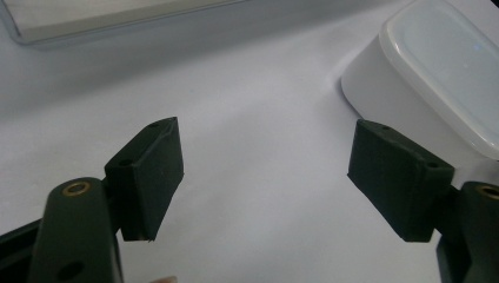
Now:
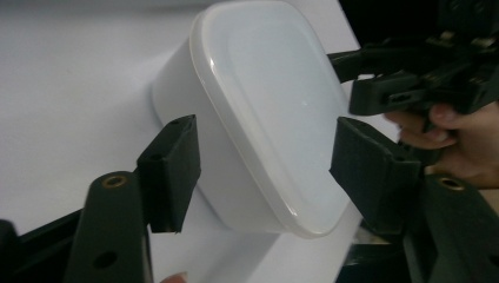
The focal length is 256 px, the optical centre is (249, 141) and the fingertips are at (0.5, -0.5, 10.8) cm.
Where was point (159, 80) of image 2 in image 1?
[347, 73]
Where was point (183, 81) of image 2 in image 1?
[372, 66]
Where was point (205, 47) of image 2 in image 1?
[391, 37]
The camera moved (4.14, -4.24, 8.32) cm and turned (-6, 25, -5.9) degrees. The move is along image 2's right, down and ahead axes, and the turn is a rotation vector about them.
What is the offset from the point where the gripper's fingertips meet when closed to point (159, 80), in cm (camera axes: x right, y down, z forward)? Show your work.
Same point in image 1: (347, 73)
Lens distortion: small
Without the rotation = (347, 73) rotated by (6, -25, 5.9) degrees = (240, 54)
Disparity in x = 240 - 159 = 81 px
Pixels from centre = 240 - 249 = -9 px
Depth = (focal length * move right - pixels from centre * move ahead) / disparity = (256 * 4.14 - (-9) * 8.32) / 81 = (1059.84 - (-74.88)) / 81 = 1134.72 / 81 = 14.0 cm
Right of the camera = (x - centre x) * depth / focal length = (159 - 249) * 14.0 / 256 = -4.9 cm
Down from the camera = (y - centre y) * depth / focal length = (80 - 141) * 14.0 / 256 = -3.3 cm
Offset = (right, down, depth) - fingertips = (-4.9, -3.3, 14.0) - (0.5, -0.5, 10.8) = (-5.4, -2.8, 3.2) cm
Between the fingers? no
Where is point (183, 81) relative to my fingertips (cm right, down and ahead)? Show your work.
Same point in image 1: (372, 66)
Lens distortion: small
Without the rotation = (372, 66) rotated by (6, -25, 5.9) degrees = (262, 52)
Disparity in x = 262 - 183 = 79 px
Pixels from centre = 262 - 249 = 13 px
Depth = (focal length * move right - pixels from centre * move ahead) / disparity = (256 * 4.14 - 13 * 8.32) / 79 = (1059.84 - 108.16) / 79 = 951.68 / 79 = 12.0 cm
Right of the camera = (x - centre x) * depth / focal length = (183 - 249) * 12.0 / 256 = -3.1 cm
Down from the camera = (y - centre y) * depth / focal length = (81 - 141) * 12.0 / 256 = -2.8 cm
Offset = (right, down, depth) - fingertips = (-3.1, -2.8, 12.0) - (0.5, -0.5, 10.8) = (-3.6, -2.3, 1.2) cm
Between the fingers? no
